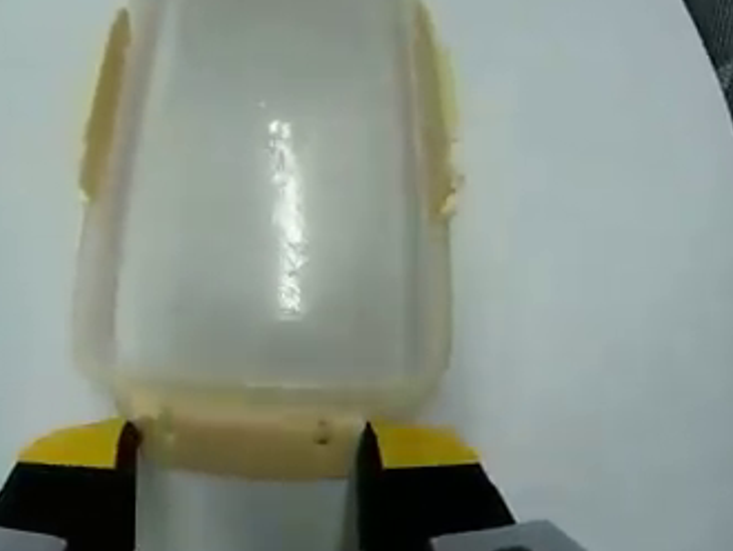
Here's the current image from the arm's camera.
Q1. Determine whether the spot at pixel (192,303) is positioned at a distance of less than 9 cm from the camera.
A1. no

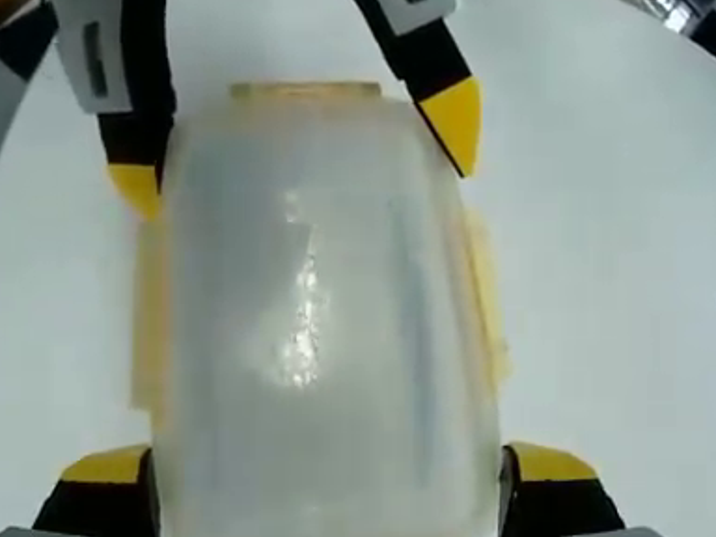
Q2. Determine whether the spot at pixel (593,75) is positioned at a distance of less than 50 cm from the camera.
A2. yes

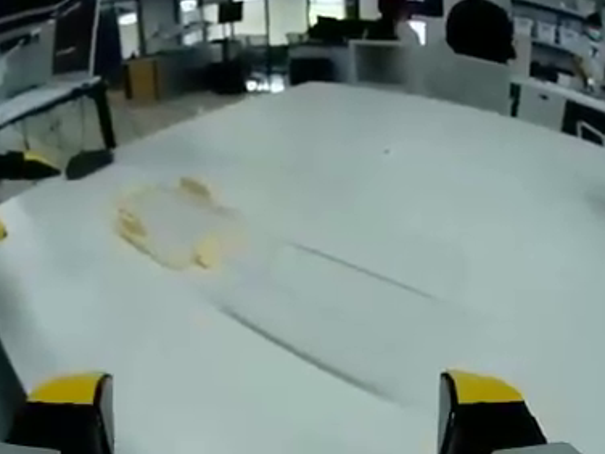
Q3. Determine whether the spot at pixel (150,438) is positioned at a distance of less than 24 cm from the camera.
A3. yes

